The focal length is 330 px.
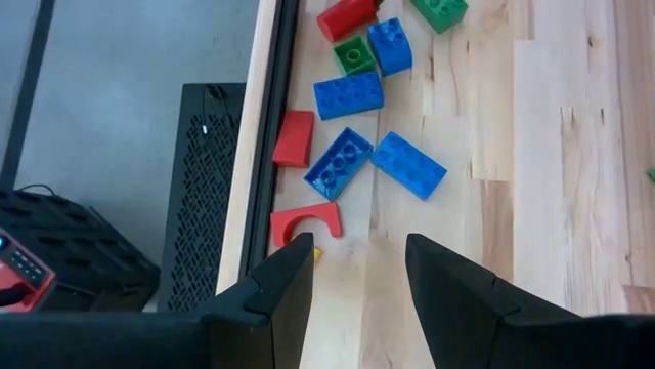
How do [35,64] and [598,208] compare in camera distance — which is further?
[35,64]

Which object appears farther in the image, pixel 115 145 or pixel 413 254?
pixel 115 145

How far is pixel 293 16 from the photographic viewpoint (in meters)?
0.35

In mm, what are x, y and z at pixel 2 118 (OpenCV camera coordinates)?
(-1398, -294, 1401)

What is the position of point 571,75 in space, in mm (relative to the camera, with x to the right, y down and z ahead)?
(236, -110, 321)

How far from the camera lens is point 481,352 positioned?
62 mm

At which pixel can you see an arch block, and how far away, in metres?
[308,212], 0.293 metres

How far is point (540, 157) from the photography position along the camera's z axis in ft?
1.02

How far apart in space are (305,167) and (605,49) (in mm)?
317

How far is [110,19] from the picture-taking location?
1.44 meters

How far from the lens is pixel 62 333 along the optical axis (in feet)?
0.12

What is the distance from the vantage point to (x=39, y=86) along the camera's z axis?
4.627 feet

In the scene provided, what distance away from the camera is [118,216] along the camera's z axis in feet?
4.17

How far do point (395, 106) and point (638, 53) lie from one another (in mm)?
238

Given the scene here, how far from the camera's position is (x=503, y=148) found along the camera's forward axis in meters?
0.32

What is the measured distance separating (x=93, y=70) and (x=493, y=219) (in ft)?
5.52

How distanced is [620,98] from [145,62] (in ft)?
5.14

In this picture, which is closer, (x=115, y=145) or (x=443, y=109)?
(x=443, y=109)
